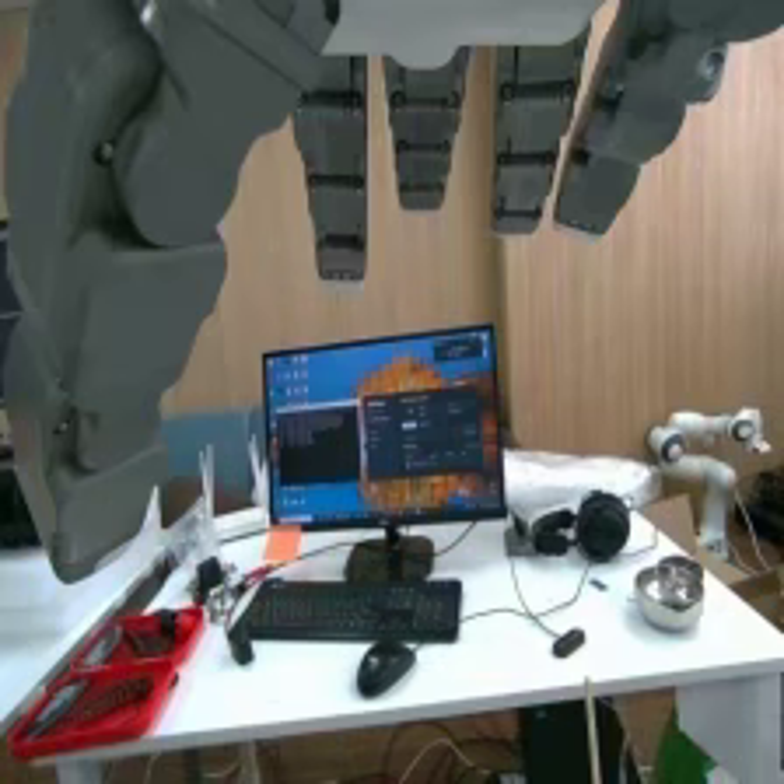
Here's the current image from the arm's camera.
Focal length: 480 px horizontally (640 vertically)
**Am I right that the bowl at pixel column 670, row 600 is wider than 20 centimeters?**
Nope.

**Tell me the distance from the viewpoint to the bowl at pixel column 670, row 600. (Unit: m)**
Approx. 0.80 meters.

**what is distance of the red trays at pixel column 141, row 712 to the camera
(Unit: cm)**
Approx. 75 centimeters.

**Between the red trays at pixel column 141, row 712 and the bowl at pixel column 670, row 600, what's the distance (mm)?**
Approx. 873 millimeters.

